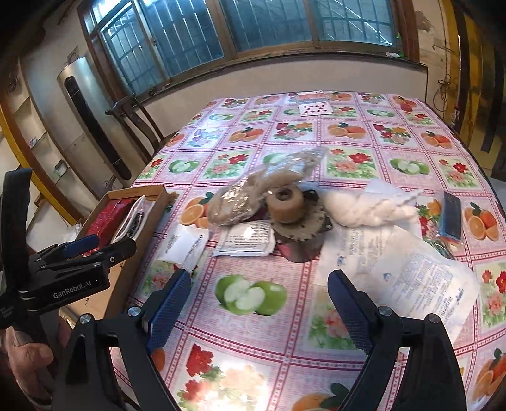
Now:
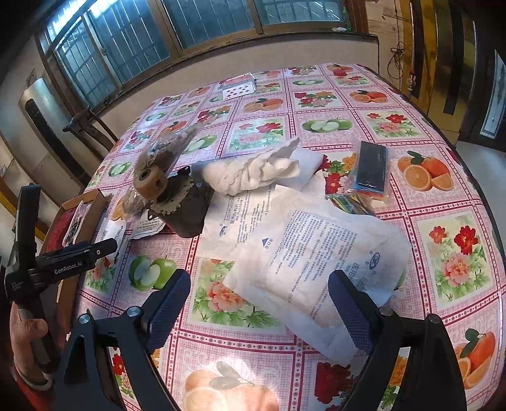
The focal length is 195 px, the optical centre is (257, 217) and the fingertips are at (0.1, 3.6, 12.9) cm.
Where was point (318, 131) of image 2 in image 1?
[405, 171]
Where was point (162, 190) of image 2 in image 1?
[301, 215]
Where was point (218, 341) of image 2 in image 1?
[335, 365]
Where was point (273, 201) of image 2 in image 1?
[390, 239]
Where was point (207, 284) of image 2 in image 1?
[325, 311]
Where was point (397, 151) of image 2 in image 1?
[463, 202]
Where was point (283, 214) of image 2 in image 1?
[401, 253]
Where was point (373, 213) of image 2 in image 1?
[453, 256]
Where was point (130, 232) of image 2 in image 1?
[214, 244]
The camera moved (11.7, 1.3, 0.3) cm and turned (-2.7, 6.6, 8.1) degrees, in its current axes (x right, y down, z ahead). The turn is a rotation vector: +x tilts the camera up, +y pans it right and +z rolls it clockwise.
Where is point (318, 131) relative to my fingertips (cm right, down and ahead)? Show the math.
In image 1: (405, 171)
Lens distortion: too large to triangulate
Depth ~ 28.8 cm
Right of the camera ~ 10.0 cm
Down from the camera ~ -14.2 cm
Offset = (right, down, depth) - fingertips = (10.0, -14.2, 28.8) - (0.1, 3.6, 12.9) = (9.9, -17.8, 15.9) cm
Between the fingers? no
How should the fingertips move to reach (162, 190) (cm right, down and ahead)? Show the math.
In image 1: (301, 215)
Lens distortion: too large to triangulate
Depth ~ 18.3 cm
Right of the camera ~ -9.9 cm
Down from the camera ~ -2.8 cm
Offset = (right, down, depth) - fingertips = (-9.9, -2.8, 18.3) - (0.1, 3.6, 12.9) = (-10.0, -6.4, 5.4) cm
Between the fingers? no
